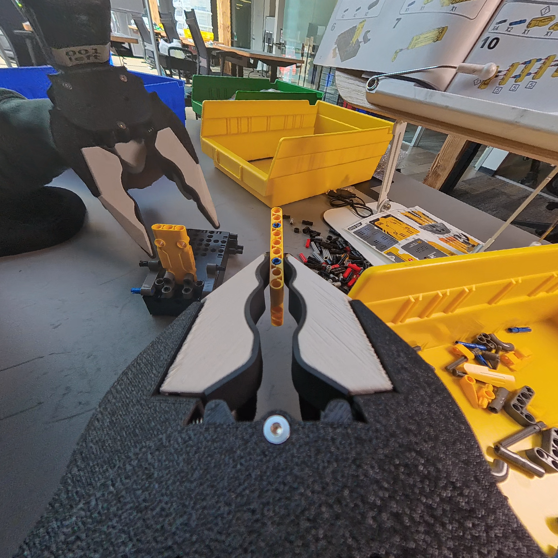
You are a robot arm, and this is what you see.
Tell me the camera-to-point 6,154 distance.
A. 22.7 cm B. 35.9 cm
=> A. 22.7 cm
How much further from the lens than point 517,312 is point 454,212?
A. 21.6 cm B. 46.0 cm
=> A. 21.6 cm
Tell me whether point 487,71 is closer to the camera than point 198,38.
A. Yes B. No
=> A. Yes
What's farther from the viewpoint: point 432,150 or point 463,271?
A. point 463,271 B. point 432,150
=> B. point 432,150
